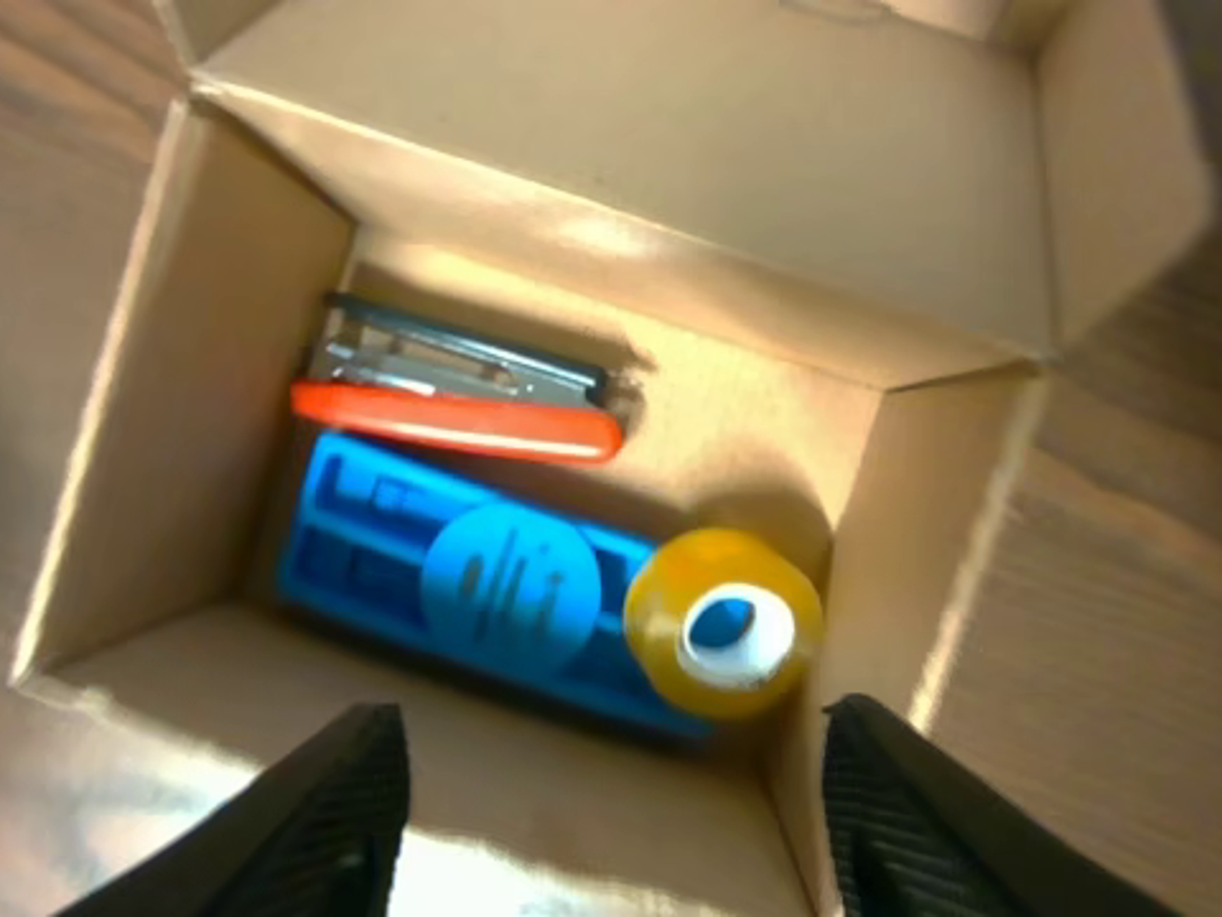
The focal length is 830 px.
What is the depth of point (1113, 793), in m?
0.272
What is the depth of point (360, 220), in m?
0.268
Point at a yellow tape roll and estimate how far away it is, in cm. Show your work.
Location: (714, 569)
Edge pixels: (646, 565), (795, 685)
Span in the image = sqrt((795 - 646)^2 + (685 - 565)^2) = 191 px
True span: about 5.8 cm
Distance from the camera = focal length * true span / span in the image = 830 * 5.8 / 191 = 25.2 cm
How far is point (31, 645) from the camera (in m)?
0.178
